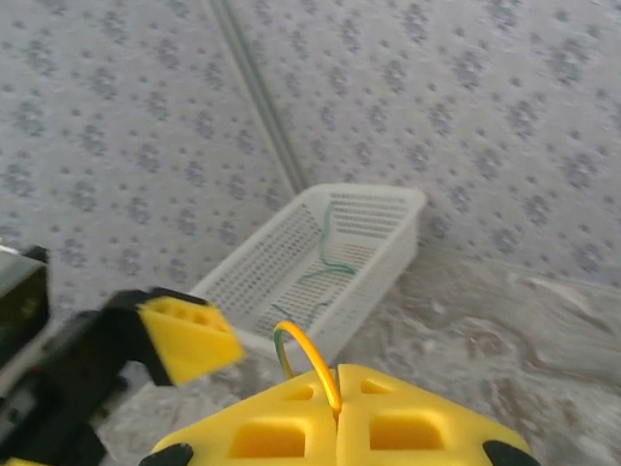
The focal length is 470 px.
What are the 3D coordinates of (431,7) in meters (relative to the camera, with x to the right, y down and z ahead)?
(0.142, -0.264, 0.531)

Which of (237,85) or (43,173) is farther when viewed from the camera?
(237,85)

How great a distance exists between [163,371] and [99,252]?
519 mm

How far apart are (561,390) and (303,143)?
595mm

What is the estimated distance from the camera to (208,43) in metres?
0.800

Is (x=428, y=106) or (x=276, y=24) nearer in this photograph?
(x=428, y=106)

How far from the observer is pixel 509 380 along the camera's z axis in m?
0.527

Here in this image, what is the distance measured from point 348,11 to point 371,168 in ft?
0.857

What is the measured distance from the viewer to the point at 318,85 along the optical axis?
0.758m

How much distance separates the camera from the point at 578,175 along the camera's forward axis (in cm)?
52.5

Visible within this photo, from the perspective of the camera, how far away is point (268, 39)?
2.550 feet

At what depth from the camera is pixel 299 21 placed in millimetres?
700

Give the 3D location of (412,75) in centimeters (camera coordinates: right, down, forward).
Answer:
(13.6, -21.0, 61.0)

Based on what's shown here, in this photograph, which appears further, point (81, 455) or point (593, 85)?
point (593, 85)

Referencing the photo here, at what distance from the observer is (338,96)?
741 millimetres

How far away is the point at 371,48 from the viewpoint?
632 millimetres

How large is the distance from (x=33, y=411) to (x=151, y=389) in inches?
21.74

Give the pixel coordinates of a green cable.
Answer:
(342, 267)
